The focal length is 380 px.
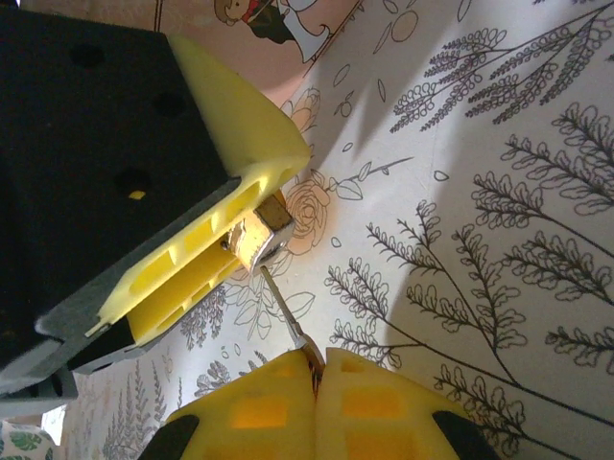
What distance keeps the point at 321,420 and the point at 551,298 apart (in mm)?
46

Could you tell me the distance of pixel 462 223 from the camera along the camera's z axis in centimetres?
8.3

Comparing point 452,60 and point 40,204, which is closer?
point 40,204

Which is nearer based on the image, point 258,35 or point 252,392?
point 252,392

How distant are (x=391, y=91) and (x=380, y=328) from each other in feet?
0.22

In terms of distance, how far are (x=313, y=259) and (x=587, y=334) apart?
0.245 ft

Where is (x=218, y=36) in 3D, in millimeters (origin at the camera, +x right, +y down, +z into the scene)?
(-35, -75, 144)

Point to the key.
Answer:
(290, 319)

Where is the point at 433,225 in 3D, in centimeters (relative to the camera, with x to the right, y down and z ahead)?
(2.9, -0.1, 8.9)

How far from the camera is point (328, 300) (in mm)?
112

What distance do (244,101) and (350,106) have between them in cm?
5.3

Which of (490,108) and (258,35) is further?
(258,35)

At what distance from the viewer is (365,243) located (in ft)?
0.34

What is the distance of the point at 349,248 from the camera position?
4.30 inches

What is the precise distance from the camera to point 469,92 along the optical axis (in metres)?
0.09

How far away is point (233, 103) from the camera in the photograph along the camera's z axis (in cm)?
7.3

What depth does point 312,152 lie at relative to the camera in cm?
13.1

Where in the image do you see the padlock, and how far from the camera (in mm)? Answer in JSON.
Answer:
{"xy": [260, 235], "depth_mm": 89}

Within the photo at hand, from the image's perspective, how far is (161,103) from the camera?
0.07 metres
